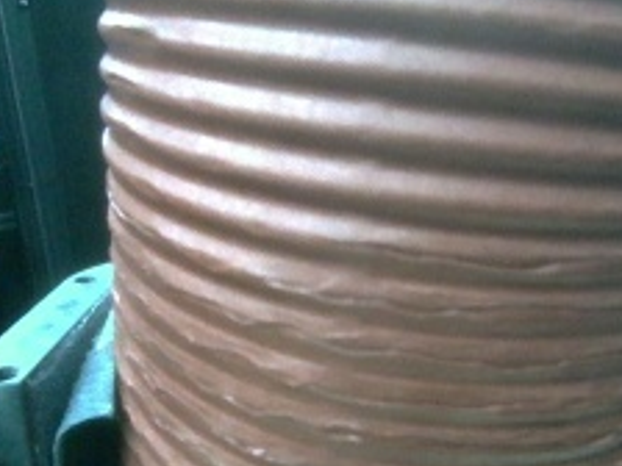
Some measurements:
**Question:** Quick one: the spot at pixel column 76, row 142 nearer the lens than the ribbed wall at column 417, row 262? Return a boolean.
**Answer:** False

**Question:** Range to the spot at pixel column 29, row 51, in m? Number only.
**Answer:** 1.274

**Question:** Tell me how much more distant the spot at pixel column 68, row 264 is than the spot at pixel column 18, row 395. Report lengths in m. Number only.
**Answer:** 1.288

**Question:** Check the photo: how much farther is the spot at pixel column 1, row 112 than the spot at pixel column 31, row 411, in m? Number only.
**Answer:** 1.213

**Question:** Find the distance between the spot at pixel column 95, row 428 and the ribbed wall at column 417, row 262. Report lengths in m. Number only.
**Answer:** 0.043

